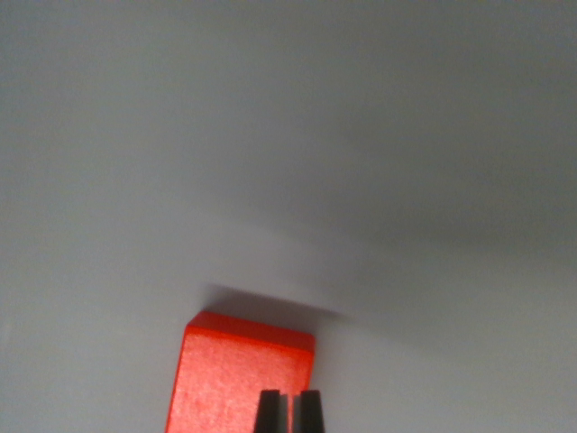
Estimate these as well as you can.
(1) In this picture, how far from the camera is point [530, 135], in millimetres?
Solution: It's 195 millimetres away.
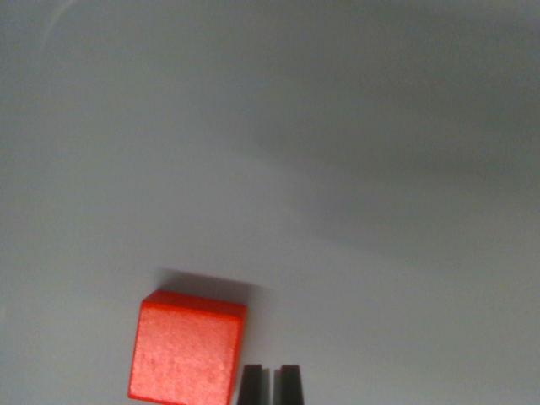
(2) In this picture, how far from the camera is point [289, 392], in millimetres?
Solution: It's 124 millimetres away.
